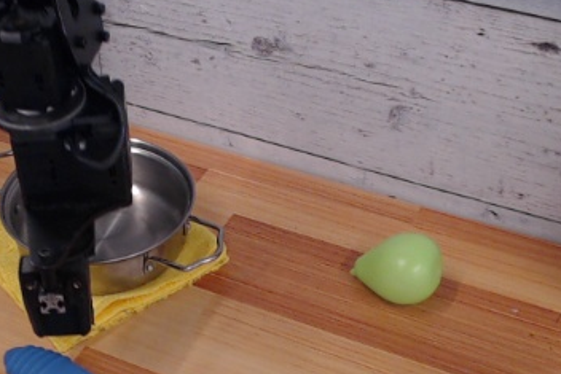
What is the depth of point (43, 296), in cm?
40.5
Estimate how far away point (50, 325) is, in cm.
44.3
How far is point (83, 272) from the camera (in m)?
0.409
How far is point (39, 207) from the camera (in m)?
0.413
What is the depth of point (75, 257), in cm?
41.2
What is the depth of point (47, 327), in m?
0.441
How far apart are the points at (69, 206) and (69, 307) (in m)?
0.049
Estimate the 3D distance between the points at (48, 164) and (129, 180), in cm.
3.5
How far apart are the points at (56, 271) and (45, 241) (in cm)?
1.5
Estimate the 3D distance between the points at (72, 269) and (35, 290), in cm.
2.0
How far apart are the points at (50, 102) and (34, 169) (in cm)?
3.4
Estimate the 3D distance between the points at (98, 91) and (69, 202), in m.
0.050
